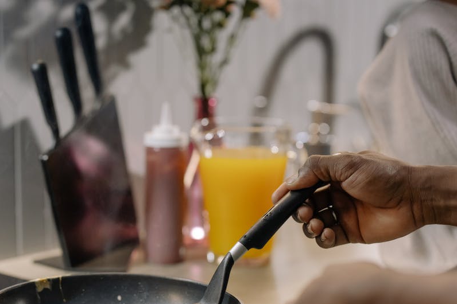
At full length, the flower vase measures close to 19 cm.
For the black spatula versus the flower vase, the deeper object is the flower vase.
